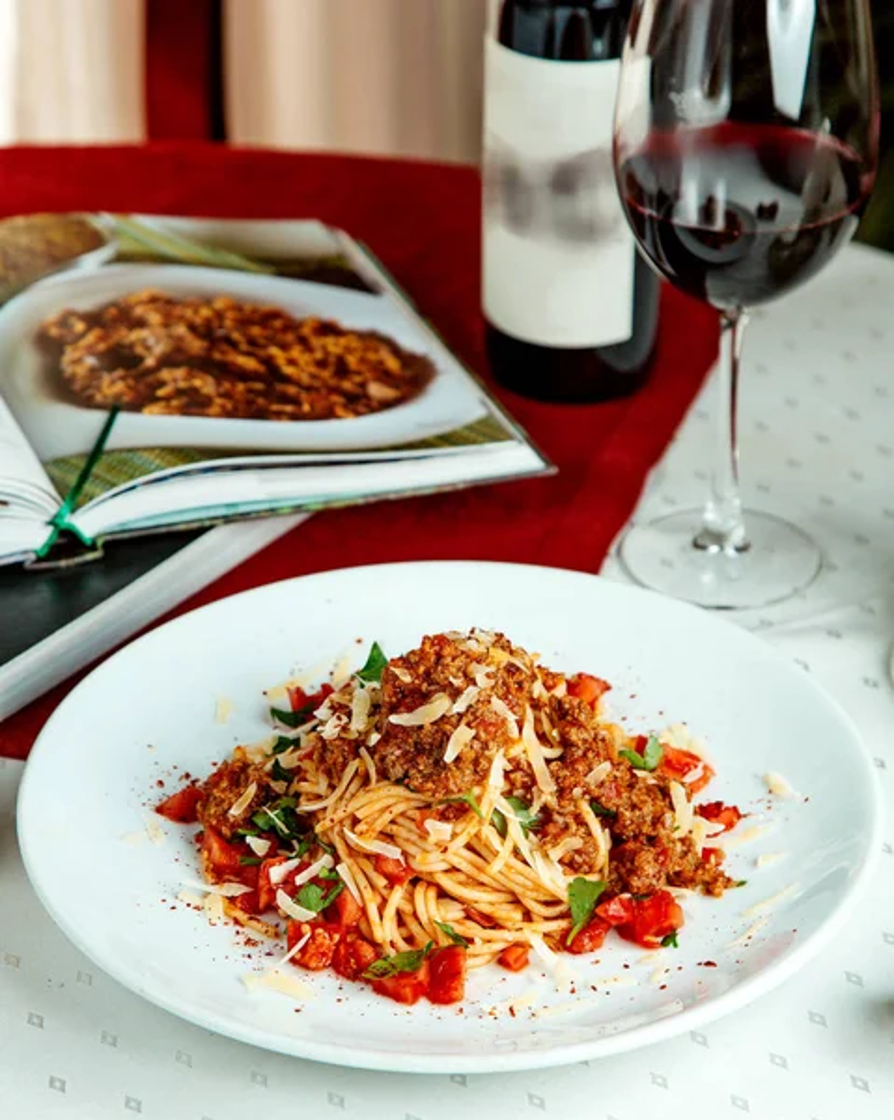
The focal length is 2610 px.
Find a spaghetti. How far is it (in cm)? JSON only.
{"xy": [456, 820], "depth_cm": 83.0}
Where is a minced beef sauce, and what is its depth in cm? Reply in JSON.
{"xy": [471, 770], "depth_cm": 82.1}
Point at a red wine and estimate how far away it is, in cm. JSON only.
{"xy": [743, 208], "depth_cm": 95.7}
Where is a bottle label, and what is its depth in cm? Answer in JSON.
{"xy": [555, 204], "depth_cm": 106.7}
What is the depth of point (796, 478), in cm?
110.7
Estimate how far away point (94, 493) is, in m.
1.034
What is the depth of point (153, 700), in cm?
90.6
